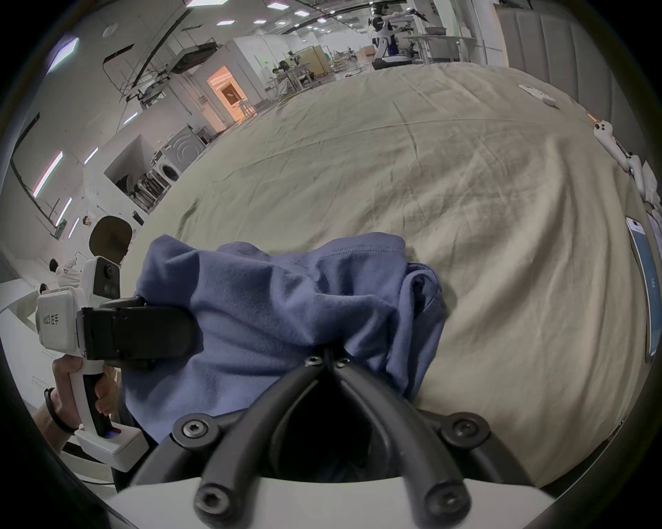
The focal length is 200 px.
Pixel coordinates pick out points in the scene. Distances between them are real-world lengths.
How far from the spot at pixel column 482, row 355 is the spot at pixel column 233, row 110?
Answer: Approx. 800.4 centimetres.
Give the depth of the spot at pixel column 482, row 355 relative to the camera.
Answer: Approx. 7.4 centimetres.
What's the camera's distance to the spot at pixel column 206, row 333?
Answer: Approx. 11.5 centimetres.
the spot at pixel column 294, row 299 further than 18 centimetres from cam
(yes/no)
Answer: No.
